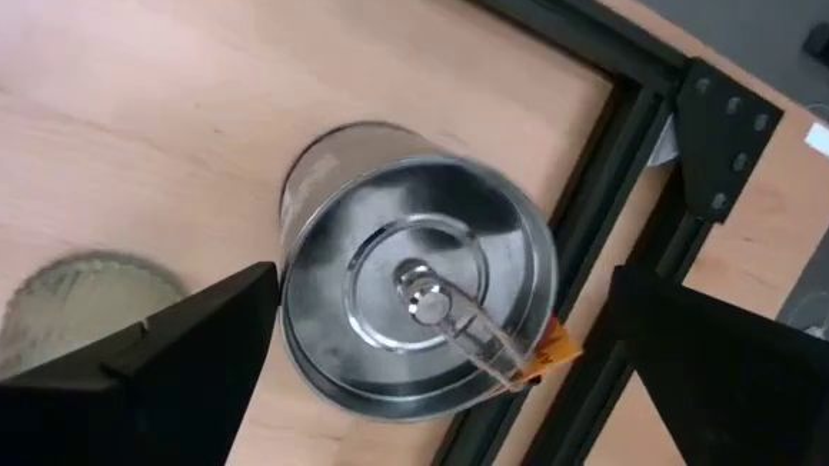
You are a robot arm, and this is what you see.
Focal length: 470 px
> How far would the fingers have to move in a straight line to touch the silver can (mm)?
18 millimetres
